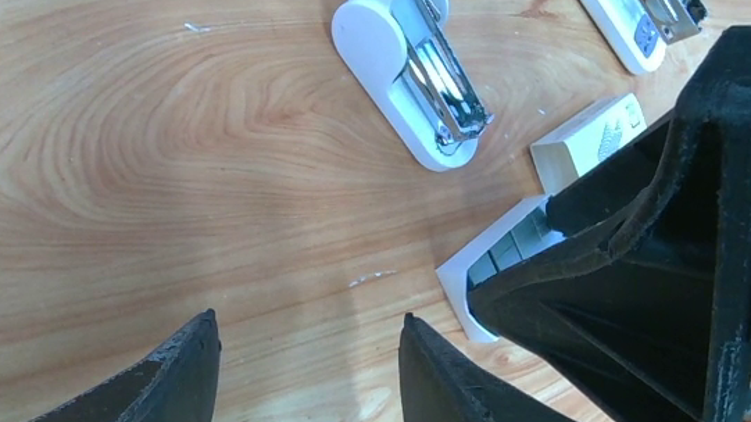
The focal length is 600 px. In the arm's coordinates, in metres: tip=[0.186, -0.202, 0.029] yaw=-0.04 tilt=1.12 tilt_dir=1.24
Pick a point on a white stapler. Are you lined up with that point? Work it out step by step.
White stapler: pixel (392, 17)
Going straight down, the gripper lands at: (268, 331)
Offset right in the picture ≈ 0.022 m
Offset up in the picture ≈ 0.087 m
Picture right, in the arm's axes = (cos(yaw), sin(yaw)) = (cos(-0.04), sin(-0.04)) = (0.999, -0.040)
Picture up, in the arm's axes = (-sin(yaw), cos(yaw)) = (0.040, 0.999)
Move = offset right × picture right + offset up × picture up = 0.022 × (0.999, -0.040) + 0.087 × (0.040, 0.999) = (0.025, 0.086) m
New position = tip + move = (0.186, -0.202) + (0.025, 0.086) = (0.211, -0.116) m
Length of the move = √(0.025² + 0.086²) = 0.090 m
Lined up (within 0.02 m)? 0.090 ≥ 0.02, so no
